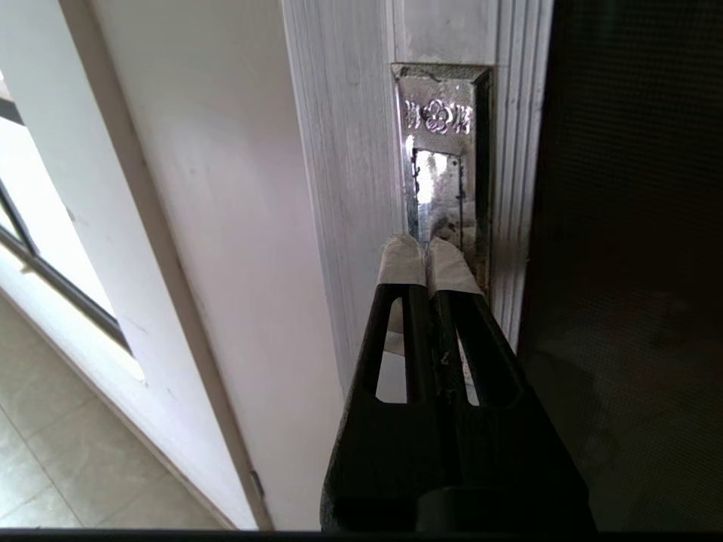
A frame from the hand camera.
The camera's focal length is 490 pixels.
Query: For this image, determine the depth of the spot at x=81, y=153. (Unit: millimetres)
Result: Around 821 mm
Query: what depth is the spot at x=296, y=228 at
(Unit: millimetres)
Result: Around 549 mm
Query: Report the depth value at the spot at x=83, y=356. (Unit: millimetres)
Result: Around 1941 mm
Query: Relative to the camera, is the spot at x=171, y=316 farther off than the spot at x=259, y=296? Answer yes or no.
Result: Yes
Query: Is the spot at x=242, y=22 at a shallower depth than the spot at x=59, y=350? Answer yes or no.
Result: Yes
